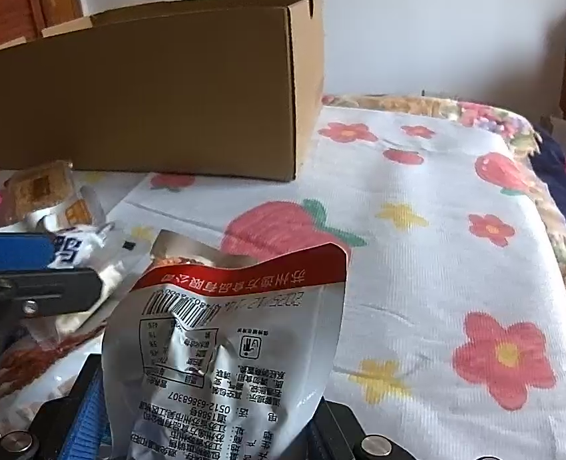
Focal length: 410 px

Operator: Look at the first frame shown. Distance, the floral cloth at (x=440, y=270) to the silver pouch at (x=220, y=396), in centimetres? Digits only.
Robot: 16.4
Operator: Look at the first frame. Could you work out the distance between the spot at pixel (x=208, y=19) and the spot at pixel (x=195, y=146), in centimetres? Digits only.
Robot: 9.3
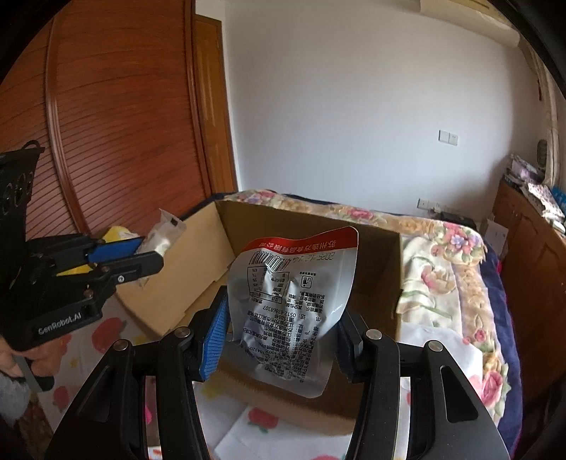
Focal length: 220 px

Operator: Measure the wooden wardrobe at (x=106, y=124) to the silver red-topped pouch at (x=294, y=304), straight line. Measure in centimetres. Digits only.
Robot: 87.0
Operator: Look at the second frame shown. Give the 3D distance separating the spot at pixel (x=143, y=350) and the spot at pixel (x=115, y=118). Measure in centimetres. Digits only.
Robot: 86.8
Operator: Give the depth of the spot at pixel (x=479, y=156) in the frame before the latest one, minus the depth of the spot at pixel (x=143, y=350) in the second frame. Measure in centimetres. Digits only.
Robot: 26.7
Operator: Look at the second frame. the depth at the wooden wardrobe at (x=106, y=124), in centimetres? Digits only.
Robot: 52.6
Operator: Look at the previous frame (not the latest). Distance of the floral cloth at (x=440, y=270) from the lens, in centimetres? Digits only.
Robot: 21.1
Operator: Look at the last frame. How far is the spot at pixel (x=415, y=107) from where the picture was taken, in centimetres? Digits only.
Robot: 115.4
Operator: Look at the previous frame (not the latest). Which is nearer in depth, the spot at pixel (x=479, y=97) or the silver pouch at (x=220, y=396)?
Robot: silver pouch at (x=220, y=396)
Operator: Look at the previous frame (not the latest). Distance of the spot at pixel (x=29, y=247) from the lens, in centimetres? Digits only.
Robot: 16.1
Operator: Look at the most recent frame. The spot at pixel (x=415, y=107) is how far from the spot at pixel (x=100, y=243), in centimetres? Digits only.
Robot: 180.5
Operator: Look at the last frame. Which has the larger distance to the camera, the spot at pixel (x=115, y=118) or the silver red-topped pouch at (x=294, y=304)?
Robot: spot at pixel (x=115, y=118)
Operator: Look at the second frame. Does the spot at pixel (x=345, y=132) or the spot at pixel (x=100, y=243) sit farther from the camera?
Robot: spot at pixel (x=345, y=132)
